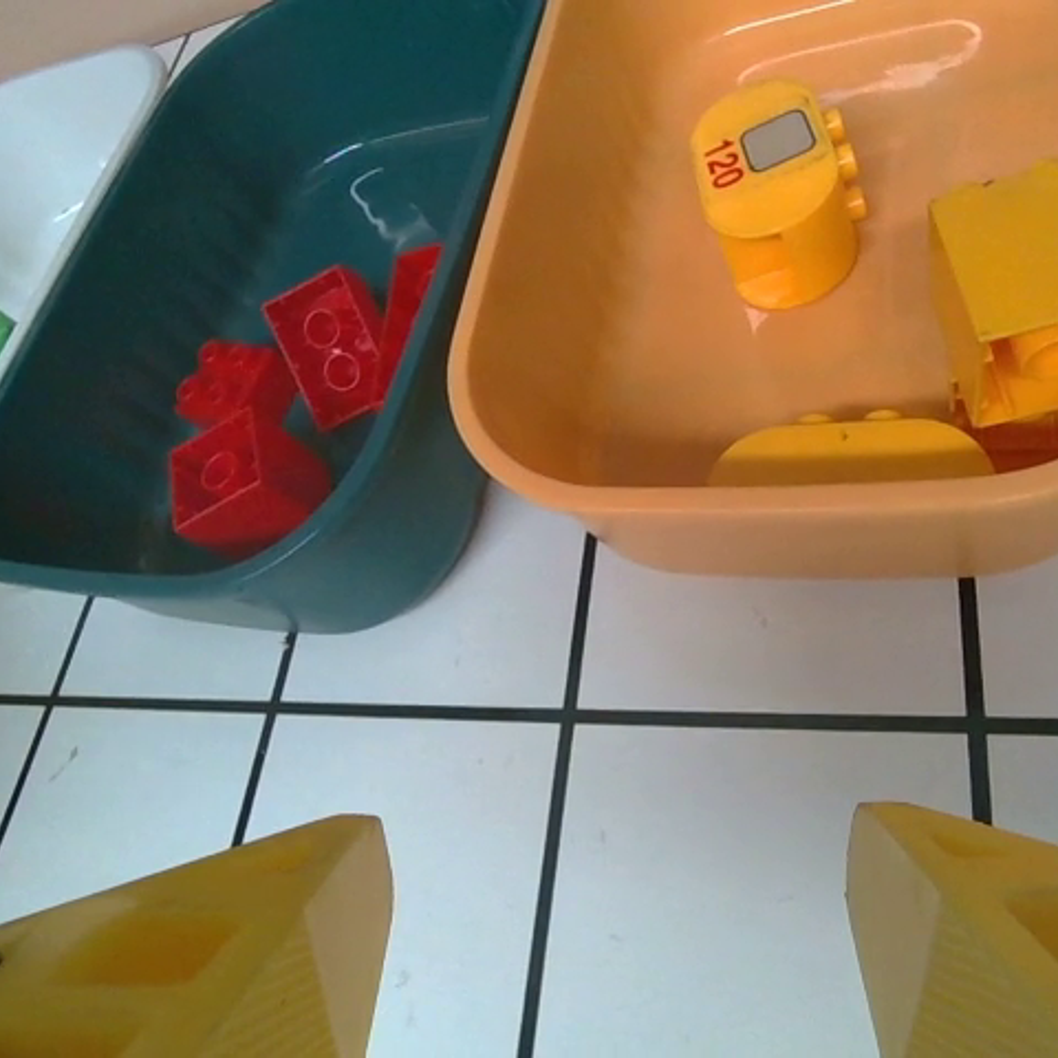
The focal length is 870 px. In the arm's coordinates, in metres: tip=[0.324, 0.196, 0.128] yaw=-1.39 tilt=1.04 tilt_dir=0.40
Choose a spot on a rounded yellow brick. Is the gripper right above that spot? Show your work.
Rounded yellow brick: at (776, 186)
Spot straight below the gripper: (805, 955)
Offset right in the picture ≈ 0.026 m (measured parallel to the ground, though from here the point appears left of the landing spot)
Offset up in the picture ≈ 0.185 m
Picture right, in the arm's axes = (cos(yaw), sin(yaw)) = (cos(-1.39), sin(-1.39)) = (0.180, -0.984)
Picture up, in the arm's axes = (-sin(yaw), cos(yaw)) = (0.984, 0.180)
Move = offset right * picture right + offset up * picture up = 0.026 * (0.180, -0.984) + 0.185 * (0.984, 0.180) = (0.187, 0.008) m
Target = tip + move = (0.324, 0.196) + (0.187, 0.008) = (0.511, 0.204) m
Distance to move = sqrt(0.187^2 + 0.008^2) = 0.187 m
Lined up (within 0.02 m)? 0.187 >= 0.02, so no
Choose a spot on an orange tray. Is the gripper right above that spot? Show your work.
Orange tray: at (554, 422)
Spot straight below the gripper: (805, 955)
Offset right in the picture ≈ -0.046 m
Offset up in the picture ≈ 0.136 m
Picture right, in the arm's axes = (cos(yaw), sin(yaw)) = (cos(-1.39), sin(-1.39)) = (0.180, -0.984)
Picture up, in the arm's axes = (-sin(yaw), cos(yaw)) = (0.984, 0.180)
Move = offset right * picture right + offset up * picture up = -0.046 * (0.180, -0.984) + 0.136 * (0.984, 0.180) = (0.126, 0.070) m
Target = tip + move = (0.324, 0.196) + (0.126, 0.070) = (0.450, 0.266) m
Distance to move = sqrt(0.126^2 + 0.070^2) = 0.144 m
Lined up (within 0.02 m)? 0.144 >= 0.02, so no
